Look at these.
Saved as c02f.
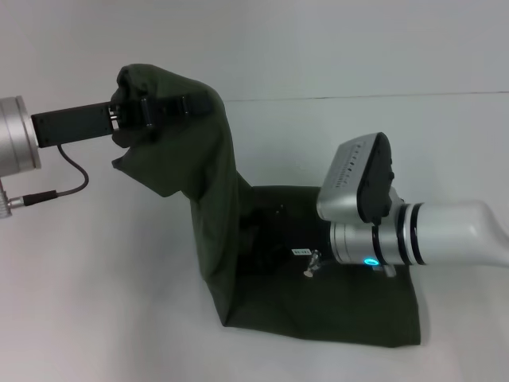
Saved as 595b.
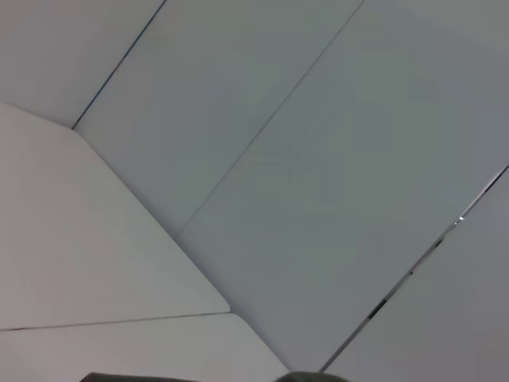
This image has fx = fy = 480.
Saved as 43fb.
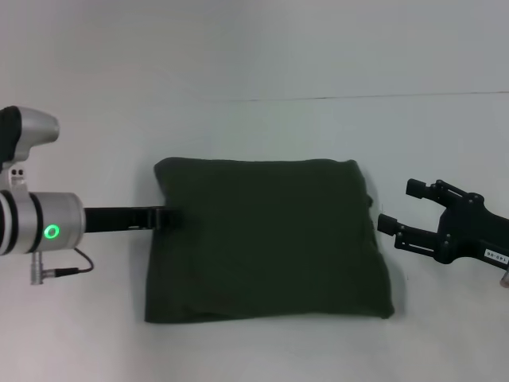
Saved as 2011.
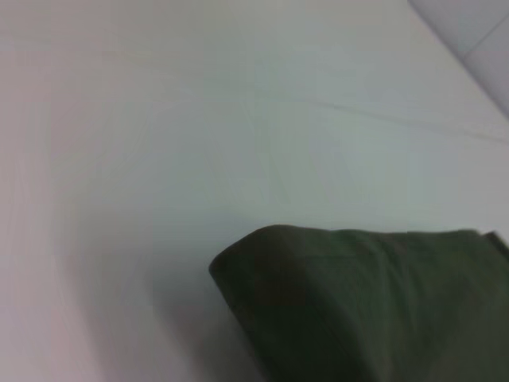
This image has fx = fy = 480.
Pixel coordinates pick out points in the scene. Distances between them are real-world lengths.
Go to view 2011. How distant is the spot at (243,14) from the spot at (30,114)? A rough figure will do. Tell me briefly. 29 cm
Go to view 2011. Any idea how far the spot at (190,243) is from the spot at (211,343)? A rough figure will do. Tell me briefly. Roughly 5 cm.
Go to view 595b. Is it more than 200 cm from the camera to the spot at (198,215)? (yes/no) No
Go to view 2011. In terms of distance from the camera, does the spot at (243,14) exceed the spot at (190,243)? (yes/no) Yes
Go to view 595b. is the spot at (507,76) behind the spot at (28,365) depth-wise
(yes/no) Yes
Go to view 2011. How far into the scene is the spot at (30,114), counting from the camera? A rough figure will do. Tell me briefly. 25 cm.
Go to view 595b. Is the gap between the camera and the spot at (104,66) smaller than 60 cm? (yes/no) No
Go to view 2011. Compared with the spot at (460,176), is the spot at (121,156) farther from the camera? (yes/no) No
